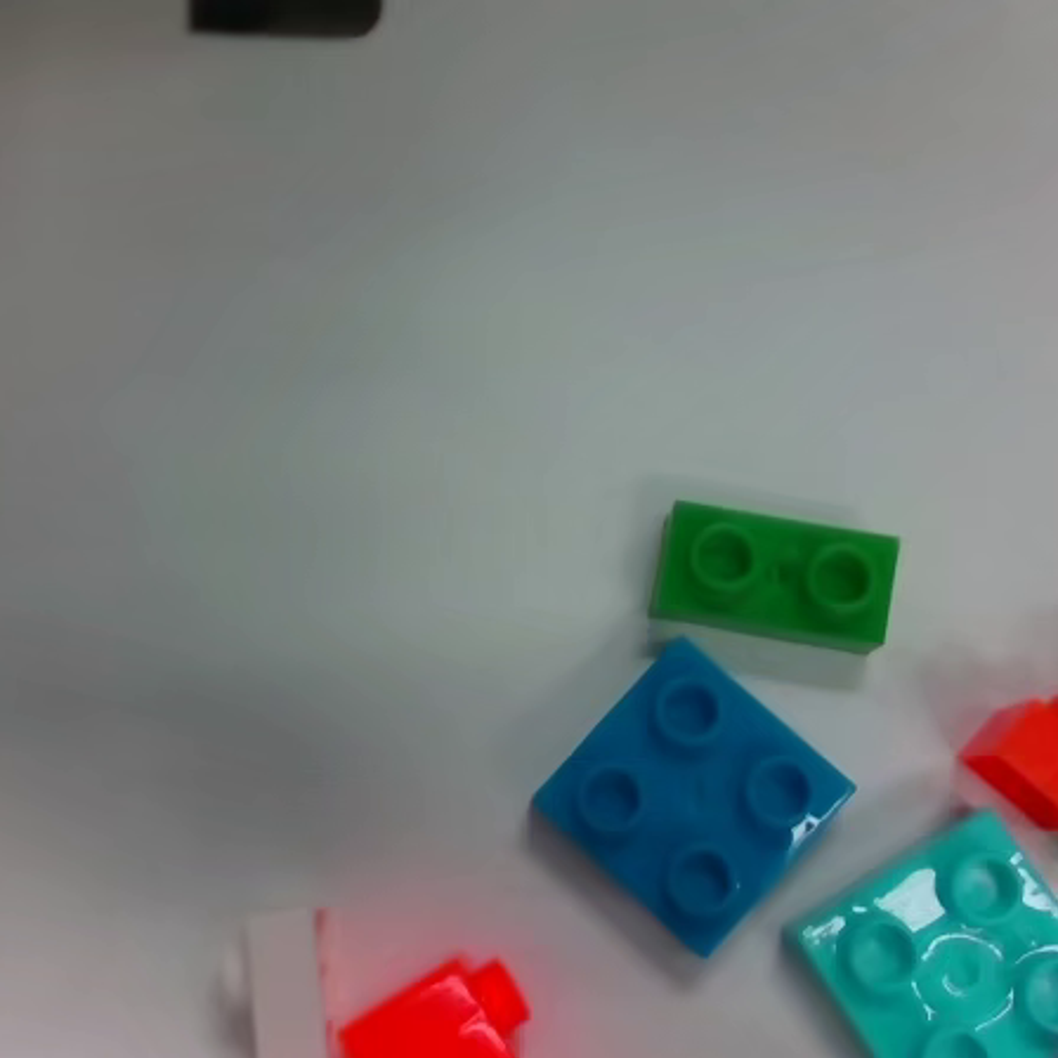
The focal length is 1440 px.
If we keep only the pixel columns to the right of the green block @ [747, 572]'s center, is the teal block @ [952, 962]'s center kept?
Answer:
yes
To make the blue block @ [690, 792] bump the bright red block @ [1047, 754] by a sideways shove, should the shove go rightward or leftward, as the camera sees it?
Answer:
rightward
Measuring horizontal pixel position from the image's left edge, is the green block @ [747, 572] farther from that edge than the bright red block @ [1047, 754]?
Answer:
no
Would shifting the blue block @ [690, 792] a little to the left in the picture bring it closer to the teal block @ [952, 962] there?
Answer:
no
